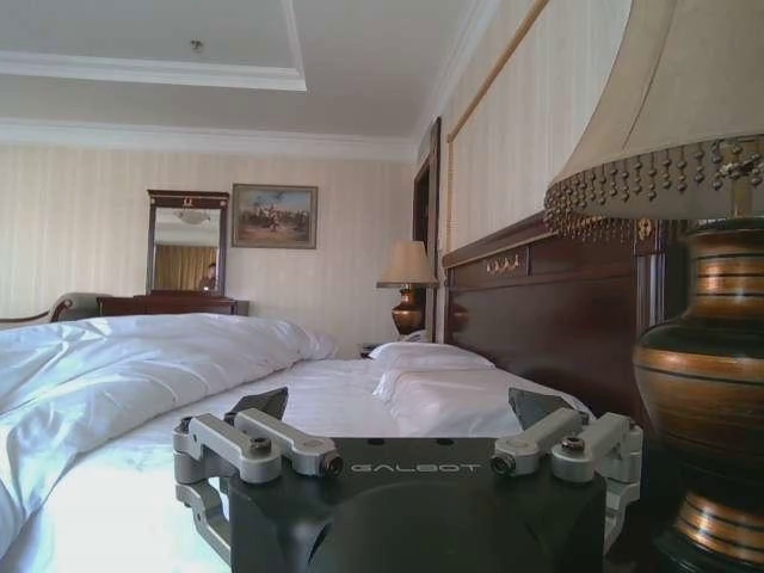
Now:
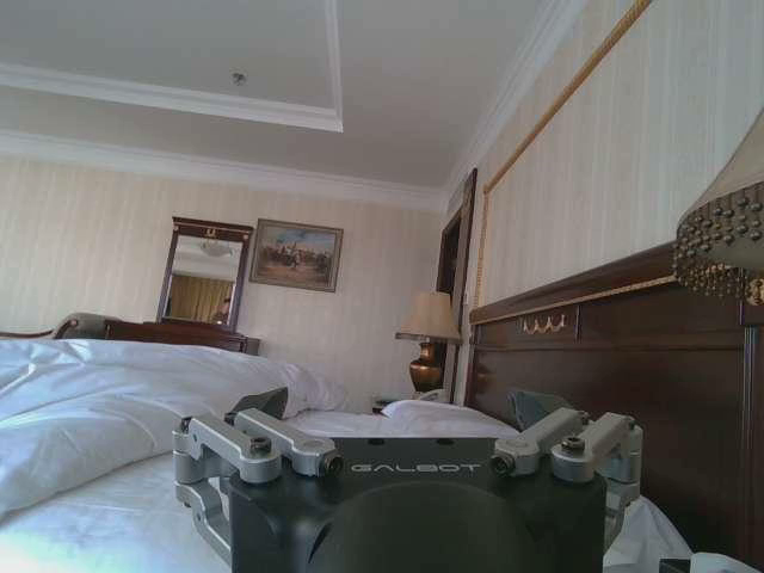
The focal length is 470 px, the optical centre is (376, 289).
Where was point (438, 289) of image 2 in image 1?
[414, 236]
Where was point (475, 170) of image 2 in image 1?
[439, 119]
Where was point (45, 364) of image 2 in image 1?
[75, 341]
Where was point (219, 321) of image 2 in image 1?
[205, 287]
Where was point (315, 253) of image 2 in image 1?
[293, 213]
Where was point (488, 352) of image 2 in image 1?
[461, 293]
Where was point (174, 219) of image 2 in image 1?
[150, 191]
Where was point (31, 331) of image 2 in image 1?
[25, 315]
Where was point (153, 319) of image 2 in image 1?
[143, 292]
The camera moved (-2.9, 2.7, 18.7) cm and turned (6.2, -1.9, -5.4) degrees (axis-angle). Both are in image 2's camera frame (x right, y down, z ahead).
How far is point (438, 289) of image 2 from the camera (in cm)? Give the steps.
Match in image 1: (414, 236)
Lens distortion: small
With the camera's turn undone = (414, 236) rotated by (-6.2, 1.9, 5.4) degrees = (432, 291)
Disparity in x = 432 − 438 = -6 px, too small to triangulate
Estimated depth ≈ 426.1 cm
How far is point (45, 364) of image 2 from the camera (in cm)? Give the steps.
Match in image 1: (75, 341)
Lens distortion: small
With the camera's turn undone = (75, 341) rotated by (-6.2, 1.9, 5.4) degrees = (86, 364)
Disparity in x = 86 − 45 = 41 px
Pixels from centre = 86 − 376 = -290 px
Depth = (focal length × move right − pixels from centre × move ahead) ÷ disparity = (470 × (-2.9) − (-290) × 18.7) ÷ 41 = (-1363 − (-5423)) ÷ 41 = 4060 ÷ 41 = 99.0 cm
